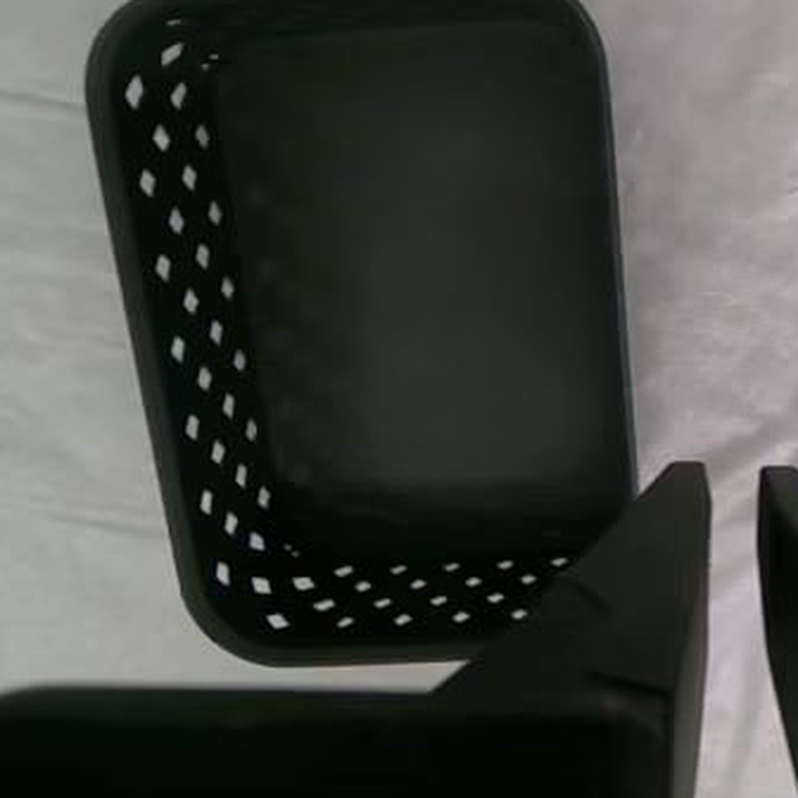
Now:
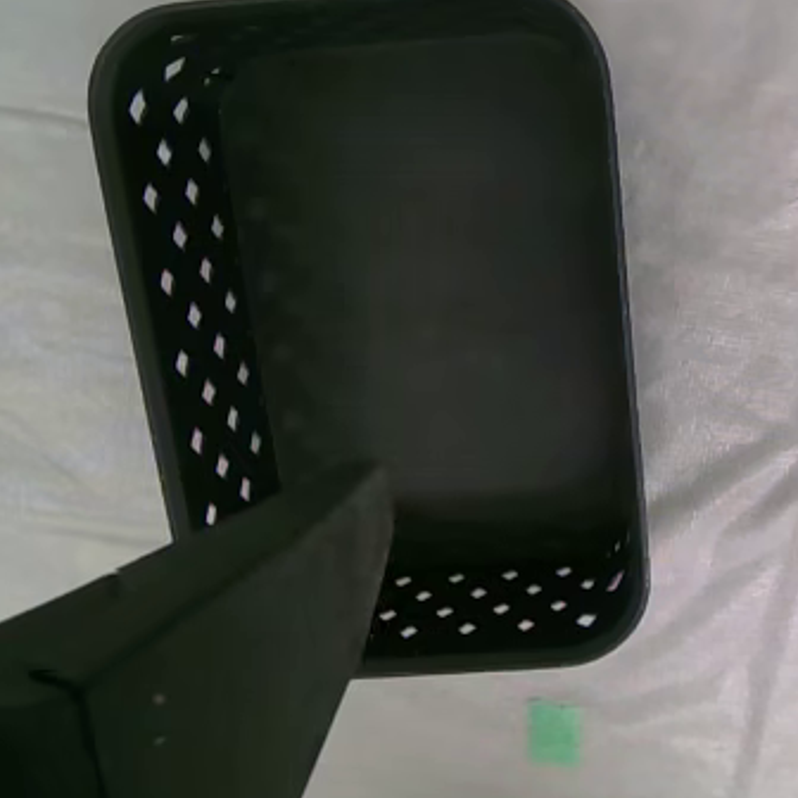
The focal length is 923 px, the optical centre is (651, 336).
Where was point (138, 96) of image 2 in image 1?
[136, 81]
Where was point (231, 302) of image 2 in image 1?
[228, 289]
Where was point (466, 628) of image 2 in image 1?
[460, 616]
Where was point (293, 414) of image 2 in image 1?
[289, 402]
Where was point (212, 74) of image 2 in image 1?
[210, 60]
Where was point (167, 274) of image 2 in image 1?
[163, 259]
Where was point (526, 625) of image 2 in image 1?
[519, 614]
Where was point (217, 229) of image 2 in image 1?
[214, 215]
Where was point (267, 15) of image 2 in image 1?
[264, 0]
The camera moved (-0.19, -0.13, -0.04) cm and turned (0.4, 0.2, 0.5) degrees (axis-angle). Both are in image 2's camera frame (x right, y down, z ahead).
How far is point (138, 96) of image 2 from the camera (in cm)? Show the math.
Same point in image 1: (136, 81)
Lens distortion: small
Without the rotation = (136, 81) rotated by (-0.4, -0.2, -0.5) degrees = (131, 92)
Parallax in x = 131 - 138 = -7 px, too small to triangulate
Depth ≈ 25.0 cm
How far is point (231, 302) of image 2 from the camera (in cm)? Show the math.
Same point in image 1: (228, 289)
Lens distortion: small
Without the rotation = (228, 289) rotated by (-0.4, -0.2, -0.5) degrees = (224, 299)
Parallax in x = 224 - 231 = -7 px, too small to triangulate
Depth ≈ 29.8 cm
